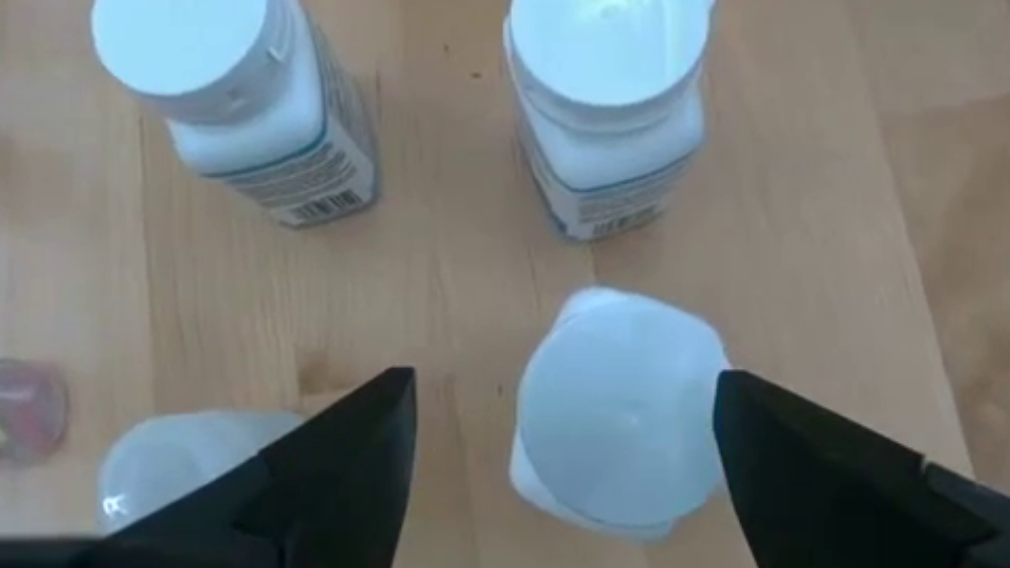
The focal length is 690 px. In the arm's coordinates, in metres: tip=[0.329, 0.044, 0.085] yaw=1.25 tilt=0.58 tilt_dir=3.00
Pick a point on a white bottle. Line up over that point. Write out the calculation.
White bottle: at (613, 414)
Where the gripper would land: (568, 406)
Error right in the picture ≈ 0.007 m
Error up in the picture ≈ -0.001 m
Picture right, in the arm's axes = (cos(yaw), sin(yaw)) = (cos(1.25), sin(1.25)) = (0.315, 0.949)
Picture up, in the arm's axes = (-sin(yaw), cos(yaw)) = (-0.949, 0.315)
Move = error right × picture right + error up × picture up = 0.007 × (0.315, 0.949) + (-0.001) × (-0.949, 0.315) = (0.003, 0.006) m
New position = tip + move = (0.329, 0.044) + (0.003, 0.006) = (0.332, 0.050) m
Length of the move = √(0.003² + 0.006²) = 0.007 m
Lined up already (within 0.02 m)? 0.007 < 0.02, so yes
